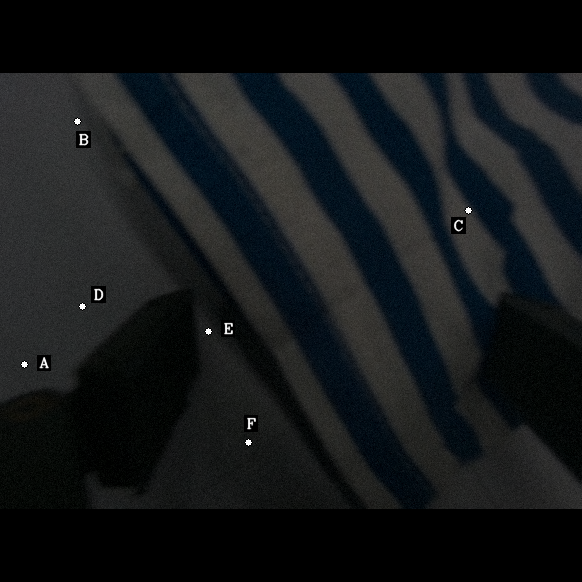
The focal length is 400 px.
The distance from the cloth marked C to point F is 78 millimeters.
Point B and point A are 70 millimeters apart.
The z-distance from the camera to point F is 101 millimeters.
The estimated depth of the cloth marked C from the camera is 91 millimeters.
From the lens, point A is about 106 millimeters away.
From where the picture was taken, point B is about 117 millimeters away.
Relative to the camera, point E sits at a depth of 106 millimeters.
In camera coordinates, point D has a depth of 108 millimeters.
